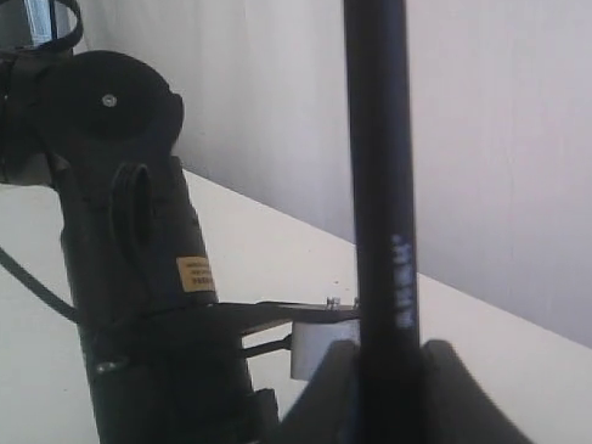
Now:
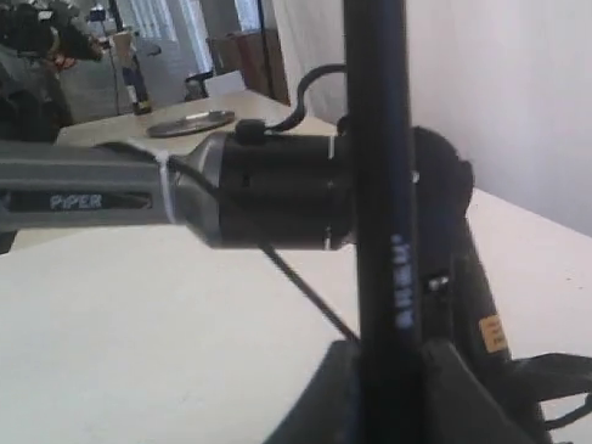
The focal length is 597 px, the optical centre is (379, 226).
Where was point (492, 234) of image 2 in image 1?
[269, 242]
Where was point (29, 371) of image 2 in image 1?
out of view
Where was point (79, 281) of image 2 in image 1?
out of view
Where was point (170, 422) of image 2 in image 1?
out of view
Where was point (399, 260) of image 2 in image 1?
moved
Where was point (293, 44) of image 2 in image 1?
hidden
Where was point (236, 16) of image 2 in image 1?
[27, 25]
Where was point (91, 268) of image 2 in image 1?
out of view
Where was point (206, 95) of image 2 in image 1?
out of view
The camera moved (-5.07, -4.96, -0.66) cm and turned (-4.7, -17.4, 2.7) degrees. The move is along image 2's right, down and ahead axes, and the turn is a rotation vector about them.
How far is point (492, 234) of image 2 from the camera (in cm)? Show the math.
Match in image 1: (269, 242)
Lens distortion: small
With the camera's turn undone = (269, 242) rotated by (4.7, 17.4, -2.7) degrees = (452, 194)
Shift in x = 452 − 492 = -40 px
Pixels from centre = 452 − 379 = 73 px
Depth = (focal length × move right − pixels from centre × move ahead) / shift = (597 × (-5.07) − 73 × (-0.66)) / (-40) = (-3026.79 − (-48.18)) / (-40) = -2978.61 / (-40) = 74.5 cm
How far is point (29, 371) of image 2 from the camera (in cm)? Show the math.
Match in image 1: out of view, so can't triangulate
Depth ≈ 61.7 cm
